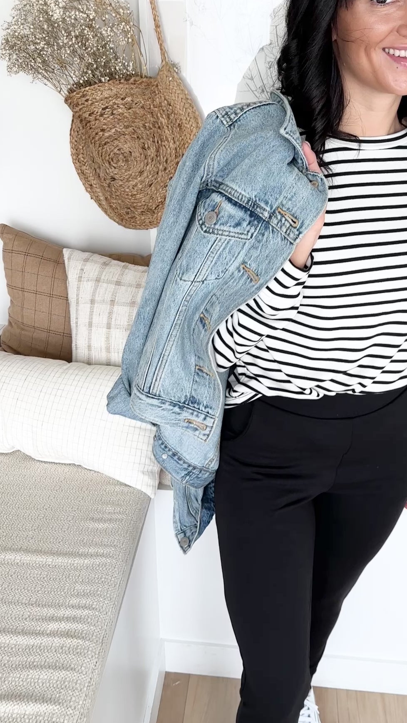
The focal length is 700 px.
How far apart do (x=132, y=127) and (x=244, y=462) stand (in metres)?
0.92

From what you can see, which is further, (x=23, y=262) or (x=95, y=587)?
(x=23, y=262)

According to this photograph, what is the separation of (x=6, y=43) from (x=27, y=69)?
7 cm

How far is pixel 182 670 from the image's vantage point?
5.72 feet

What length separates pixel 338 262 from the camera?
0.97 meters

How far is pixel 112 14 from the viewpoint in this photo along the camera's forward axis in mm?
1599

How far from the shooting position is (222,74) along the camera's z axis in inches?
63.9

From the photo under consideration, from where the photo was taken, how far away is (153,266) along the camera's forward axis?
3.24 feet

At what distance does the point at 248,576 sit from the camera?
1.08m

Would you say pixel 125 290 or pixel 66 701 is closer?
pixel 66 701

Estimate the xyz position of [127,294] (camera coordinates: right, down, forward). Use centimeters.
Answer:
(-18, -16, 168)

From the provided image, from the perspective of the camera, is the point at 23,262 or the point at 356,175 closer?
the point at 356,175

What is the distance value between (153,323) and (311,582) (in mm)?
480

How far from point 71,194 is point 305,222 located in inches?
45.7

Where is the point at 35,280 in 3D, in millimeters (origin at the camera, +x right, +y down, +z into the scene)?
(-433, -210, 1807)

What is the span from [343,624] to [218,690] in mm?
342

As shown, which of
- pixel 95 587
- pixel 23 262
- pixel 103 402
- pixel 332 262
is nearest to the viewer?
pixel 332 262

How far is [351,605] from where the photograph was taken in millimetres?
1621

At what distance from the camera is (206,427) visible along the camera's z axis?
3.36 feet

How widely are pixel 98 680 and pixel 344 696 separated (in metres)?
0.86

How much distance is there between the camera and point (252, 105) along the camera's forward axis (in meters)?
0.93

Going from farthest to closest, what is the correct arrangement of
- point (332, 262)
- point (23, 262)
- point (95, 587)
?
point (23, 262)
point (95, 587)
point (332, 262)

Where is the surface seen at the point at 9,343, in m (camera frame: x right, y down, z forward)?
(-0.51, -0.05, 1.84)
